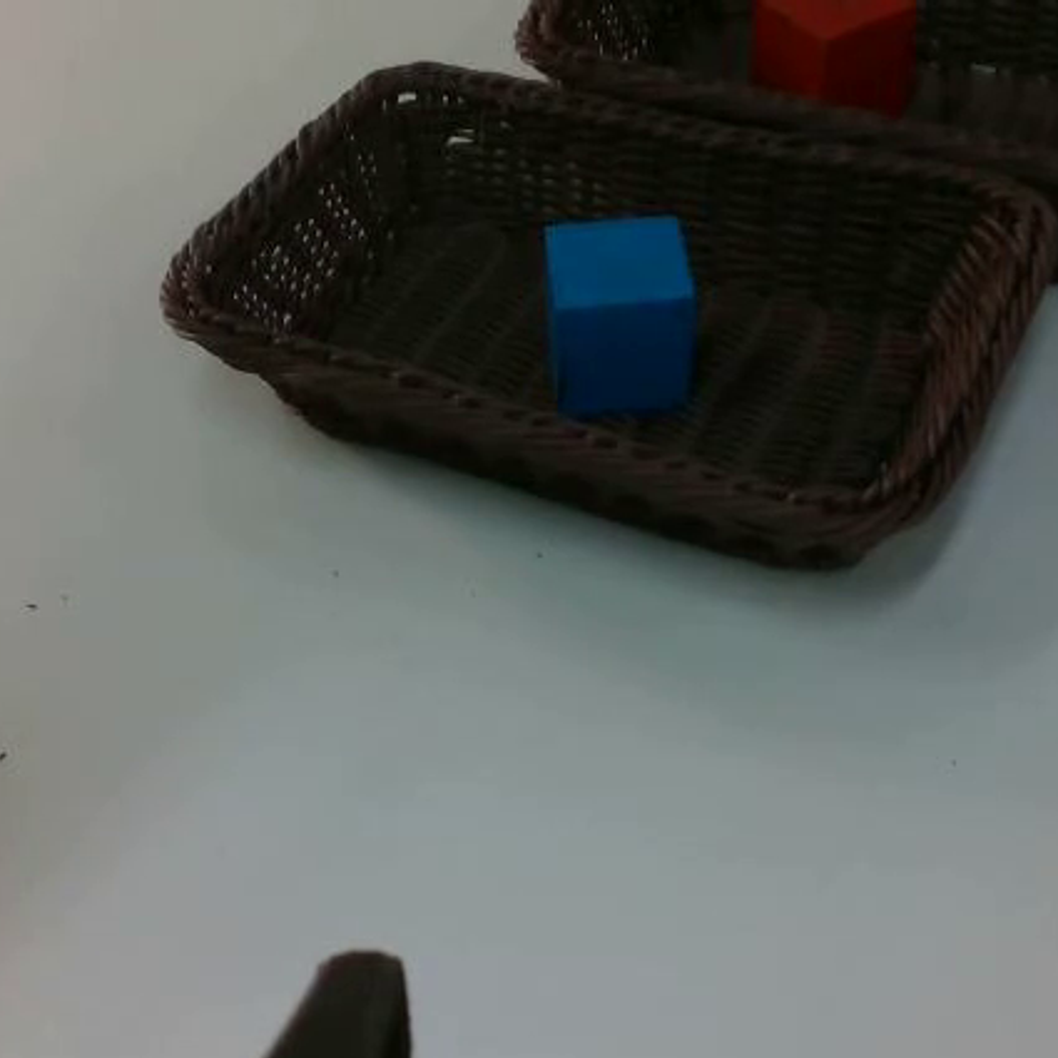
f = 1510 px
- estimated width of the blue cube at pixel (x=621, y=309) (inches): 2.0
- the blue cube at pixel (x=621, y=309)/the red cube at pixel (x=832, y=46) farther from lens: red cube
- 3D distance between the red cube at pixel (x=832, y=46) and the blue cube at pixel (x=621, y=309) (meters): 0.182
